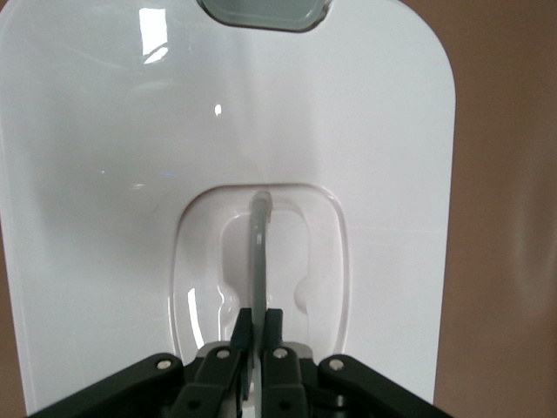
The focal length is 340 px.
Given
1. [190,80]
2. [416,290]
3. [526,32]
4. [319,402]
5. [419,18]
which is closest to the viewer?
[319,402]

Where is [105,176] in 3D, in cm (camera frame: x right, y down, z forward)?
(-8.1, -1.7, 15.4)

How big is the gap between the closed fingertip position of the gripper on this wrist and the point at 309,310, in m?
0.04

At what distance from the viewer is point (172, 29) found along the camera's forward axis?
5.78 inches

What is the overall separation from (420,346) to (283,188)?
0.13m

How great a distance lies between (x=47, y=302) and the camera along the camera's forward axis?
152mm

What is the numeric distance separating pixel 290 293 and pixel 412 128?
11.2cm

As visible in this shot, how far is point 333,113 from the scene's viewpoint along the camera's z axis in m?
0.17

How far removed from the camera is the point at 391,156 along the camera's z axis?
0.18 meters

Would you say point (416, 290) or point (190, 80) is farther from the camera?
point (416, 290)

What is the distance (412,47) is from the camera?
0.18m

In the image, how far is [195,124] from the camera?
0.520ft

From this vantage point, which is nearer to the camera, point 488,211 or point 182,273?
point 182,273

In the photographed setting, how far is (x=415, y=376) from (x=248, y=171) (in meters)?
0.16

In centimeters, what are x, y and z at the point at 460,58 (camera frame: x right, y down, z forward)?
(21.9, -18.7, 40.7)

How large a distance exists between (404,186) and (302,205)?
60 millimetres

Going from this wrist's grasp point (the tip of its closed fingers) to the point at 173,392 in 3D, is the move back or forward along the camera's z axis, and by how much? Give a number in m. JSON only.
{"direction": "back", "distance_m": 0.057}

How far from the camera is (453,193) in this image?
451 mm

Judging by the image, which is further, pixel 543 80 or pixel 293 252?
pixel 543 80

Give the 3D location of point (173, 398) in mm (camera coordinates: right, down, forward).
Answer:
(-34, 59, 107)

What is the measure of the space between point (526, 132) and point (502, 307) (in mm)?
257

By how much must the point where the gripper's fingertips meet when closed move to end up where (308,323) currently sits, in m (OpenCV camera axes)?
(0.025, -0.001, 0.023)

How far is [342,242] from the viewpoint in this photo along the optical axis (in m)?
0.19

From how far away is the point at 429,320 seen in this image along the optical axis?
203mm

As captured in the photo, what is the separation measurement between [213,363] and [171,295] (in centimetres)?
6.5

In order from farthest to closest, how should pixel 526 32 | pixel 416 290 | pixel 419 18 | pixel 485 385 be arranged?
pixel 485 385 → pixel 526 32 → pixel 416 290 → pixel 419 18

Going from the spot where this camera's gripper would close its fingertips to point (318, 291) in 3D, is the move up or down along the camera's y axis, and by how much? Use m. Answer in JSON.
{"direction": "up", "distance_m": 0.019}
